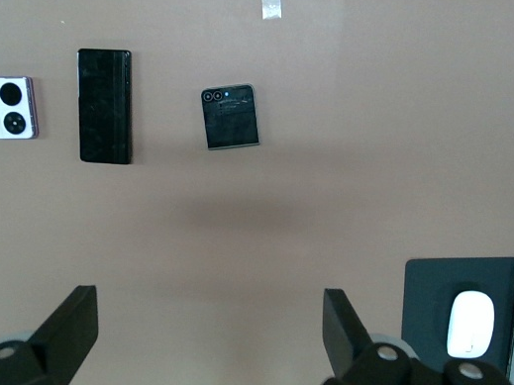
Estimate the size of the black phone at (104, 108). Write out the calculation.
Physical span ≈ 15.4 cm
Edges: (104, 49), (104, 162)
Span in the image = 162 − 49 = 113 px
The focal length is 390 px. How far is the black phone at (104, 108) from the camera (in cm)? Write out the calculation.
Depth = focal length × physical span / span in the image = 390 × 15.4 / 113 = 53.2 cm
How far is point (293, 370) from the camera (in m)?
0.600
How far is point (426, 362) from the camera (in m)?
0.583
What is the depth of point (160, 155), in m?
0.541
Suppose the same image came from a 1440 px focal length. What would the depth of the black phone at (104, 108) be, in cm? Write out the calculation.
Depth = focal length × physical span / span in the image = 1440 × 15.4 / 113 = 196.2 cm
